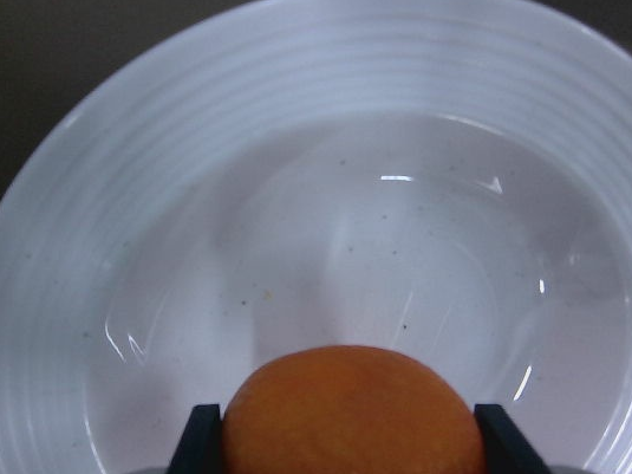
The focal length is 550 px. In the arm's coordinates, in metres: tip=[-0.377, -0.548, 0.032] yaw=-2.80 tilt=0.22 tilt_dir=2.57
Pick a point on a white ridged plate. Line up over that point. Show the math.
White ridged plate: at (63, 304)
Spot straight below the gripper: (329, 390)
Gap right in the picture ~ -0.073 m
Gap up in the picture ~ 0.044 m
Picture right, in the arm's axes = (cos(yaw), sin(yaw)) = (cos(-2.80), sin(-2.80)) = (-0.942, -0.335)
Picture up, in the arm's axes = (-sin(yaw), cos(yaw)) = (0.335, -0.942)
Move = gap right * picture right + gap up * picture up = -0.073 * (-0.942, -0.335) + 0.044 * (0.335, -0.942) = (0.084, -0.017) m
New position = tip + move = (-0.377, -0.548) + (0.084, -0.017) = (-0.293, -0.565) m
Length of the move = sqrt(0.084**2 + (-0.017)**2) = 0.086 m
Lined up already (within 0.02 m)? 0.086 >= 0.02, so no
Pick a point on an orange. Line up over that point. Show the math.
Orange: at (351, 433)
Spot straight below the gripper: (329, 390)
Gap right in the picture ~ -0.005 m (measured in the arm's xy plane; from this camera angle, the point appears right of the landing spot)
Gap up in the picture ~ 0.023 m (measured in the arm's xy plane; from this camera angle, the point appears below the landing spot)
Picture right, in the arm's axes = (cos(yaw), sin(yaw)) = (cos(-2.80), sin(-2.80)) = (-0.942, -0.335)
Picture up, in the arm's axes = (-sin(yaw), cos(yaw)) = (0.335, -0.942)
Move = gap right * picture right + gap up * picture up = -0.005 * (-0.942, -0.335) + 0.023 * (0.335, -0.942) = (0.012, -0.020) m
New position = tip + move = (-0.377, -0.548) + (0.012, -0.020) = (-0.365, -0.568) m
Length of the move = sqrt(0.012**2 + (-0.020)**2) = 0.023 m
Lined up already (within 0.02 m)? 0.023 >= 0.02, so no
